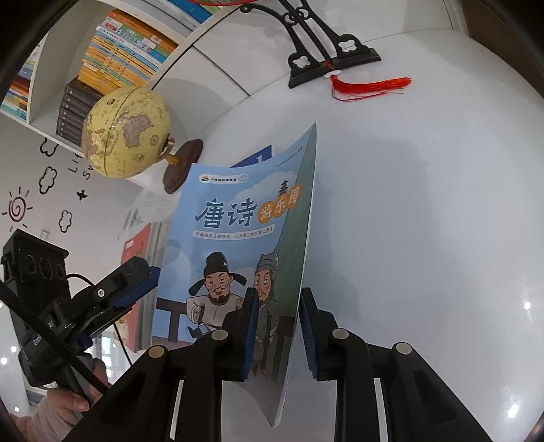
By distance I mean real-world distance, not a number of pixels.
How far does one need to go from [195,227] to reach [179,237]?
0.062ft

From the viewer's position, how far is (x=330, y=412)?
113 millimetres

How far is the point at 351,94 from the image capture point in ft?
0.649

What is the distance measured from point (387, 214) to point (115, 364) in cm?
73.7

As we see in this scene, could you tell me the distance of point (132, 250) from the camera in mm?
357

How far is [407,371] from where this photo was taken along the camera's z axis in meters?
0.050

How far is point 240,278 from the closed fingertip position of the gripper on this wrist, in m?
0.047

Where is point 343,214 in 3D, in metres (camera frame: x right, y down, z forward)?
(0.056, -0.021, 0.163)

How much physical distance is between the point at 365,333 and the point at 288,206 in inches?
4.33

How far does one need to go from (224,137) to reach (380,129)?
28.0cm

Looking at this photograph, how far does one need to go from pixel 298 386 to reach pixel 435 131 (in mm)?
249

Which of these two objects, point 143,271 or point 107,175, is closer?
point 143,271

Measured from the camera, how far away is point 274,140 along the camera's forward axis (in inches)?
9.89

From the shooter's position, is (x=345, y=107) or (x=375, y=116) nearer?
(x=375, y=116)

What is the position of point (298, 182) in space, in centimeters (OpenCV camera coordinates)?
(1.9, -4.7, 16.3)

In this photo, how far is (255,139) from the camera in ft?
0.915

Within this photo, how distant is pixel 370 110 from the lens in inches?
6.95

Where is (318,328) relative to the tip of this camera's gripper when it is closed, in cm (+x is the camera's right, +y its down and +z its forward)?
(1.7, 0.0, -4.9)

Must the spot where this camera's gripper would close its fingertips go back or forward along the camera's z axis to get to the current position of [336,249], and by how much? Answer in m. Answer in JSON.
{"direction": "forward", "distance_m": 0.029}

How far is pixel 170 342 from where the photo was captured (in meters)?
0.150

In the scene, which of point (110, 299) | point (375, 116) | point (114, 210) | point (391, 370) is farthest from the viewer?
point (114, 210)

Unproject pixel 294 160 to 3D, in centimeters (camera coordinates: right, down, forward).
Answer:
(1.7, -7.2, 17.8)

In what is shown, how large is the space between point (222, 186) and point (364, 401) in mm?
217

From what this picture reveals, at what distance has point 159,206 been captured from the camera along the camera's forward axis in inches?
17.18

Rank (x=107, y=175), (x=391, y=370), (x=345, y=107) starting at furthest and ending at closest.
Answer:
(x=107, y=175), (x=345, y=107), (x=391, y=370)

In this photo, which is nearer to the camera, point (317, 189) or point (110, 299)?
point (110, 299)

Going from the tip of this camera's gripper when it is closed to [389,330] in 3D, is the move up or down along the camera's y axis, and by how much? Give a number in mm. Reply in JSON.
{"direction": "down", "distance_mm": 23}
